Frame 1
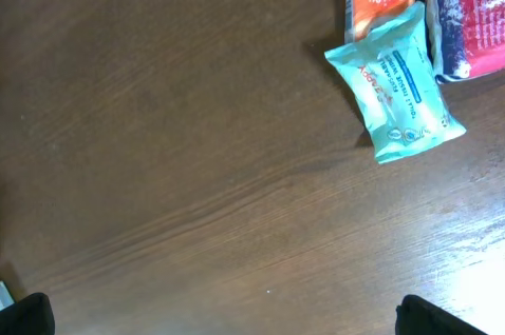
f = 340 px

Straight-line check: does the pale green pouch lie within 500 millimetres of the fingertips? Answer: yes
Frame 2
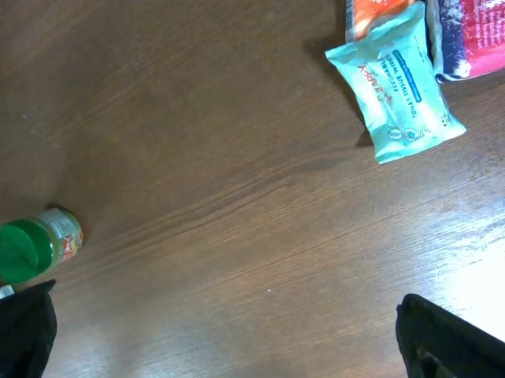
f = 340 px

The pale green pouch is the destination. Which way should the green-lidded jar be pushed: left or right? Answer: right
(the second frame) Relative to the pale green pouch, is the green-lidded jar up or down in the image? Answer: down
